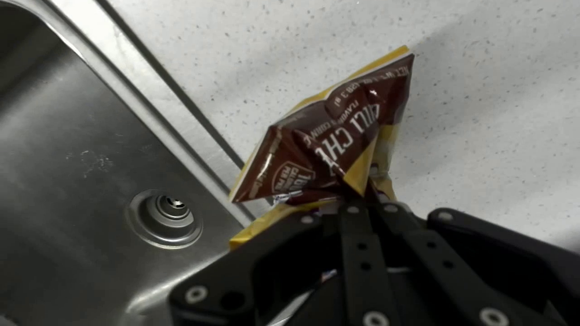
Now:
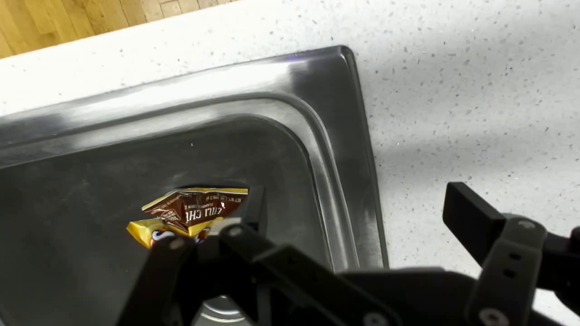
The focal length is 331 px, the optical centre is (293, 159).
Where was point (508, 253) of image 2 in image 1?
on the gripper
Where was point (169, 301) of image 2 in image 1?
on the gripper
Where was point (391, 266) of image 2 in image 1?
[205, 112]
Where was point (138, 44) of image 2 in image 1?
out of view
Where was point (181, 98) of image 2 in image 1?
out of view
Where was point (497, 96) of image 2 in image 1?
out of view
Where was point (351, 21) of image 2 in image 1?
out of view
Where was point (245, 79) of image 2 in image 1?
out of view
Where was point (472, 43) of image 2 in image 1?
out of view
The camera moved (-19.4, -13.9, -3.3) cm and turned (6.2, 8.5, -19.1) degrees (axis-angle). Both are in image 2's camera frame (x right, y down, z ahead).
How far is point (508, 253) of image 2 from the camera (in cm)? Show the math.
Match in image 1: it moves with the camera, so can't triangulate
Depth by eye: about 9.1 cm
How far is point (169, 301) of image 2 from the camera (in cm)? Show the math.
Match in image 1: it moves with the camera, so can't triangulate
Depth by eye: about 8.2 cm
